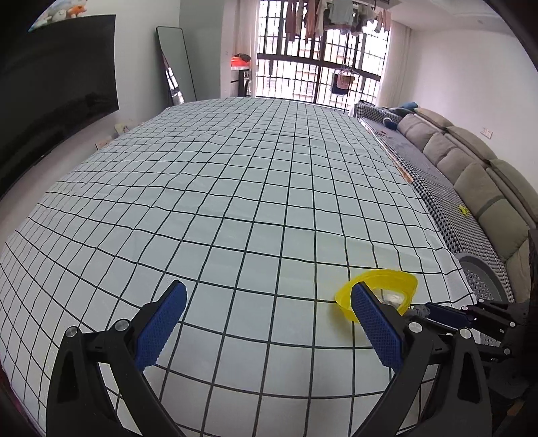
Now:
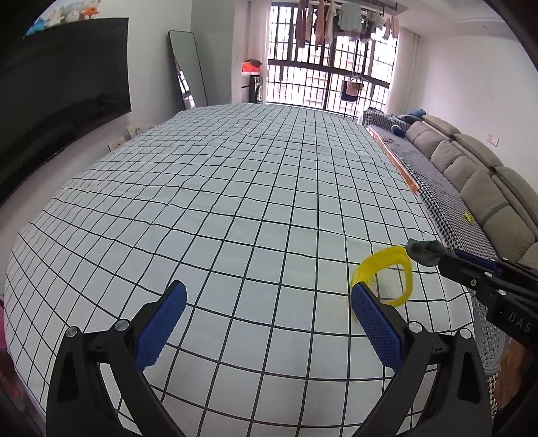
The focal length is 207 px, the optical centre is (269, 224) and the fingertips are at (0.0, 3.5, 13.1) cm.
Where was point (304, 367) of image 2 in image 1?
[306, 383]
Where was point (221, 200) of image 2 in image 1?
[209, 200]
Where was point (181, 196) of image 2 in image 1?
[166, 197]
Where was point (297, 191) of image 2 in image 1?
[290, 187]
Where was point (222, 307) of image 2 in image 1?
[213, 323]
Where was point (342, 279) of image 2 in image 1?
[343, 285]
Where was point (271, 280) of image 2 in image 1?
[266, 290]
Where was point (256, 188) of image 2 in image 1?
[246, 186]
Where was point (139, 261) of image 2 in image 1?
[121, 271]
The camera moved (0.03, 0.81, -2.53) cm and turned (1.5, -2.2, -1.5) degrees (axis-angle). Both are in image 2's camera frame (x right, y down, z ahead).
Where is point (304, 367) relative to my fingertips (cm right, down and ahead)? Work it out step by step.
In image 1: (306, 383)
Lens distortion: too large to triangulate
Depth by eye ≈ 14.8 cm
Right of the camera ≈ 3.1 cm
Down from the camera ≈ 12.6 cm
Offset = (right, down, depth) - fingertips = (3.1, 12.6, 14.8) - (0.0, 3.5, 13.1) = (3.1, 9.1, 1.7) cm
Would the fingertips close on that exact spot? no
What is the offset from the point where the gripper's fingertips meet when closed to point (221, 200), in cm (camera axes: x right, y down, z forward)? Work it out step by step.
In image 1: (209, 200)
Lens distortion: small
With the camera's turn undone = (209, 200) rotated by (-1.5, 2.2, 1.5) degrees = (218, 204)
Parallax in y = 204 - 200 = 4 px, too small to triangulate
Depth by eye ≈ 31.4 cm
Right of the camera ≈ -7.5 cm
Down from the camera ≈ -3.8 cm
Offset = (right, down, depth) - fingertips = (-7.5, -3.8, 31.4) - (0.0, 3.5, 13.1) = (-7.5, -7.3, 18.3) cm
Would the fingertips close on that exact spot? no
